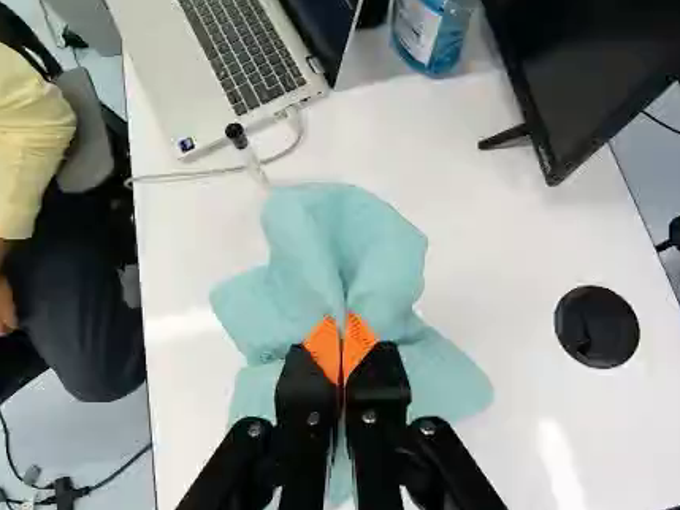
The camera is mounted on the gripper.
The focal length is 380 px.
<question>At which pixel can you see the laptop, and how far away, in millimeters?</question>
<answer>column 230, row 27, 534 mm</answer>
<question>Find the blue-labelled bottle and give the pixel.</question>
<answer>column 431, row 8</answer>
<question>camera to point column 395, row 110 distance pls
Measure in millimeters. Digits only.</question>
<answer>503</answer>
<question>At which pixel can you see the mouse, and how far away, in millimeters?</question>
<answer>Mouse not visible</answer>
<question>Point to a round black disc.</question>
<answer>column 598, row 328</answer>
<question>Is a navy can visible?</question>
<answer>Nope</answer>
